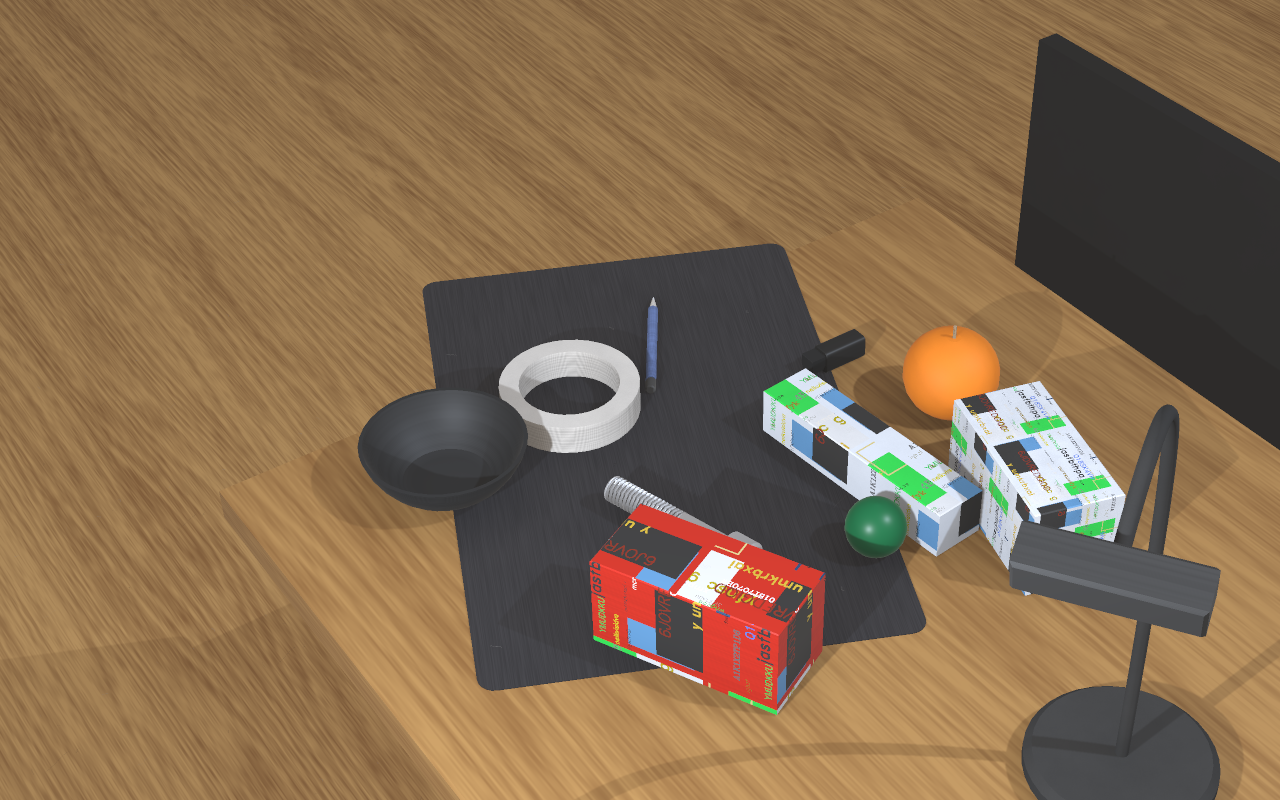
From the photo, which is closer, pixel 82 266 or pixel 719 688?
pixel 719 688

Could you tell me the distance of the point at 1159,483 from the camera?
1103 mm

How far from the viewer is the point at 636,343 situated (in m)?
1.636

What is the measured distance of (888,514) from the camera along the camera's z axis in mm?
1415

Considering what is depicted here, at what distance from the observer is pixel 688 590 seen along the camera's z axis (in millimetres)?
1316

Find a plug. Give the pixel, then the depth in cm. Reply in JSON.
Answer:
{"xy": [834, 352], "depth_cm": 159.2}

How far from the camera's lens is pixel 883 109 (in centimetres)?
366.8

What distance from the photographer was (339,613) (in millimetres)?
1412

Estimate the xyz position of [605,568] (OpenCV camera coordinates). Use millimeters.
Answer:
(-22, 108, 1335)

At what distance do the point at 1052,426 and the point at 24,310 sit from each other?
7.294 feet

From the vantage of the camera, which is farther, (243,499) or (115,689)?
(115,689)

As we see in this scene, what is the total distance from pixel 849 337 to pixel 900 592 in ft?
0.857

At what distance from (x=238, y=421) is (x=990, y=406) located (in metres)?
1.792

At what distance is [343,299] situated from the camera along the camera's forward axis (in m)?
3.267

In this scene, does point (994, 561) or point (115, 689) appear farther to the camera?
point (115, 689)

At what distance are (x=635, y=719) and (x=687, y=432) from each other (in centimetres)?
28.6

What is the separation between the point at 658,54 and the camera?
3.838 meters

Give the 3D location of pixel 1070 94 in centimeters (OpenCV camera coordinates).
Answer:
(36.7, -26.1, 177.9)
